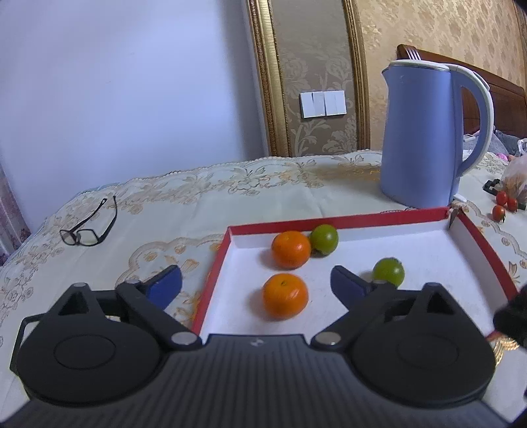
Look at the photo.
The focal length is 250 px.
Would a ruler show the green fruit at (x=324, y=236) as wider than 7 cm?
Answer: no
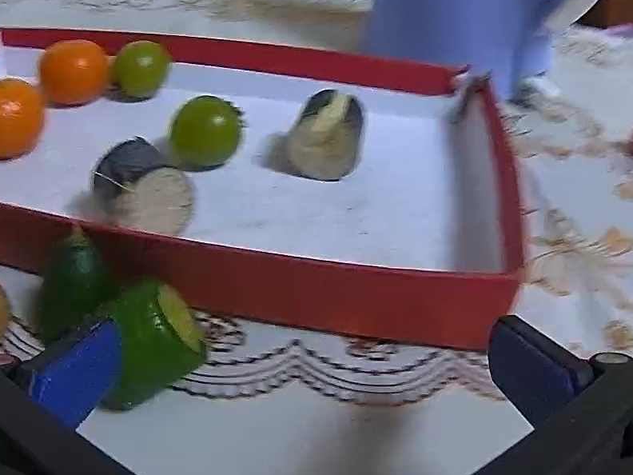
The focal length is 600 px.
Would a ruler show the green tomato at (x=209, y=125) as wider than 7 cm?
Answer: no
